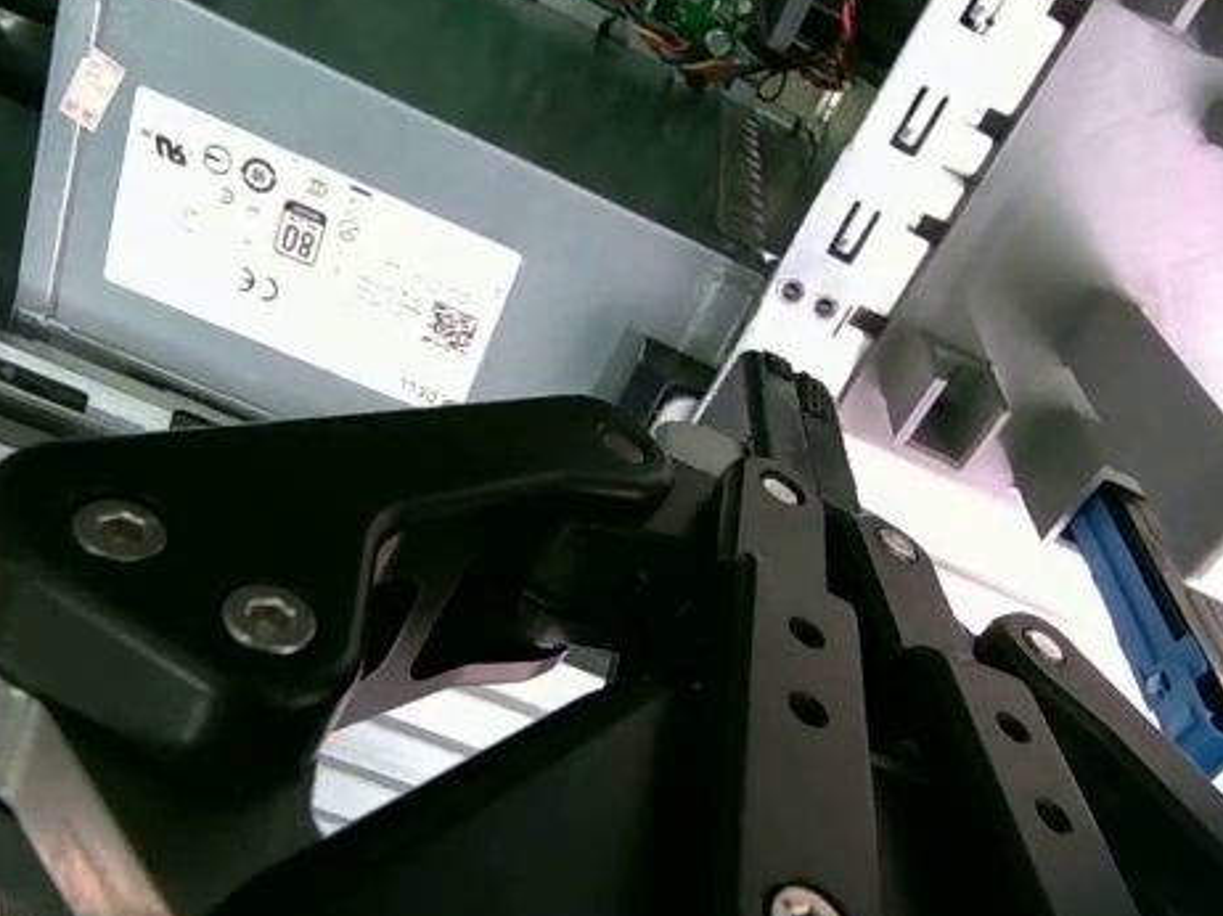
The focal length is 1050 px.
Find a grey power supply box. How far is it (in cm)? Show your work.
Pixel: (345, 178)
Edge pixels: (45, 124), (770, 233)
Span in pixels = sqrt((770 - 45)^2 + (233 - 124)^2) = 733 px
True span: about 14.5 cm
Distance = focal length * true span / span in pixels = 1050 * 14.5 / 733 = 20.8 cm
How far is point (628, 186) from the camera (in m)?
0.216
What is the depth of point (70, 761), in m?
0.071
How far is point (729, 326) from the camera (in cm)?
21.4
